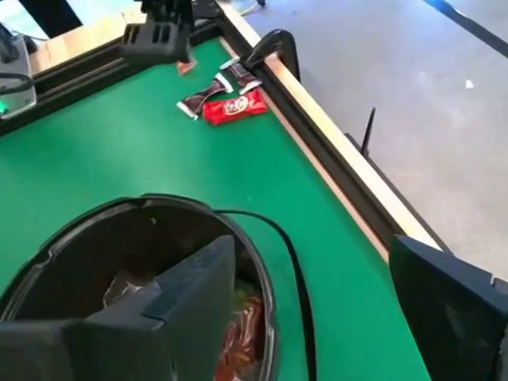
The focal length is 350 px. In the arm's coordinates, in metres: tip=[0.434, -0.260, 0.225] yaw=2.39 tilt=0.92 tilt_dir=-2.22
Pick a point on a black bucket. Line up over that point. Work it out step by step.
Black bucket: at (139, 233)
Spot straight below the gripper: (329, 348)
Offset right in the picture ≈ -0.138 m
Offset up in the picture ≈ 0.069 m
Picture right, in the arm's axes = (cos(yaw), sin(yaw)) = (cos(2.39), sin(2.39)) = (-0.731, 0.683)
Picture up, in the arm's axes = (-sin(yaw), cos(yaw)) = (-0.683, -0.731)
Move = offset right * picture right + offset up * picture up = -0.138 * (-0.731, 0.683) + 0.069 * (-0.683, -0.731) = (0.054, -0.145) m
Target = tip + move = (0.434, -0.260) + (0.054, -0.145) = (0.488, -0.405) m
Distance to move = sqrt(0.054^2 + (-0.145)^2) = 0.155 m
Lined up to begin with (within 0.02 m)? 0.155 >= 0.02, so no
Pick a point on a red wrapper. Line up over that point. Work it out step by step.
Red wrapper: at (223, 111)
Spot straight below the gripper: (329, 348)
Offset right in the picture ≈ -0.115 m
Offset up in the picture ≈ 0.271 m
Picture right, in the arm's axes = (cos(yaw), sin(yaw)) = (cos(2.39), sin(2.39)) = (-0.731, 0.683)
Picture up, in the arm's axes = (-sin(yaw), cos(yaw)) = (-0.683, -0.731)
Move = offset right * picture right + offset up * picture up = -0.115 * (-0.731, 0.683) + 0.271 * (-0.683, -0.731) = (-0.101, -0.277) m
Target = tip + move = (0.434, -0.260) + (-0.101, -0.277) = (0.333, -0.537) m
Distance to move = sqrt((-0.101)^2 + (-0.277)^2) = 0.295 m
Lined up to begin with (within 0.02 m)? 0.295 >= 0.02, so no
